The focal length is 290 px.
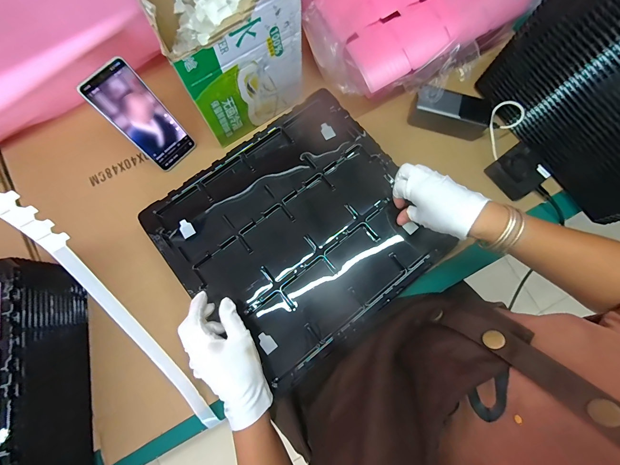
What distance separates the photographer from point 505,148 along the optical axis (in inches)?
21.95

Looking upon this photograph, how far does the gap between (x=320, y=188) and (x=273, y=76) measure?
0.19 m

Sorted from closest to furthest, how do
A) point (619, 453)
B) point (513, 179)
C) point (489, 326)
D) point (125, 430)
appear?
point (619, 453) → point (489, 326) → point (125, 430) → point (513, 179)

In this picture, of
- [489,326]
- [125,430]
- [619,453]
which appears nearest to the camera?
[619,453]

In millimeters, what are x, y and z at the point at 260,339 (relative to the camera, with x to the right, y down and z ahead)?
(-71, 155, 419)

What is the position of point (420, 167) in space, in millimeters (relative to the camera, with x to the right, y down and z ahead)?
(162, -96, 426)

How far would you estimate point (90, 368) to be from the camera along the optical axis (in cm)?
45.6

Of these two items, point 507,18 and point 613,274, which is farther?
point 507,18

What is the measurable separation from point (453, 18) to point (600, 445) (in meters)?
0.59

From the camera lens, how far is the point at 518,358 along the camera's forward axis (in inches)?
9.16

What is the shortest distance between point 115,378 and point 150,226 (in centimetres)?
25.6

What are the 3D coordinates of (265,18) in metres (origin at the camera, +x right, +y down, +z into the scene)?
(-0.057, -0.270, 0.365)

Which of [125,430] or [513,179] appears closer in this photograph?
[125,430]

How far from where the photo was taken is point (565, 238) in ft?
1.16

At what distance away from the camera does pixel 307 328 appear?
0.42 metres

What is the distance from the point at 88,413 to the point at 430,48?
31.11 inches

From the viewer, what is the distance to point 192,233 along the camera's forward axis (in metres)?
0.46

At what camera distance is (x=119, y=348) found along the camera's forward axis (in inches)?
19.05

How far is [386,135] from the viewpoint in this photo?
0.55 meters

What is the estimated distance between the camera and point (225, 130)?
1.662 ft

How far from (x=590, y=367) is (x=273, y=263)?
0.36 meters

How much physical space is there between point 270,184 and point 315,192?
0.249 feet

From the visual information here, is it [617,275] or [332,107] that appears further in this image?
[332,107]
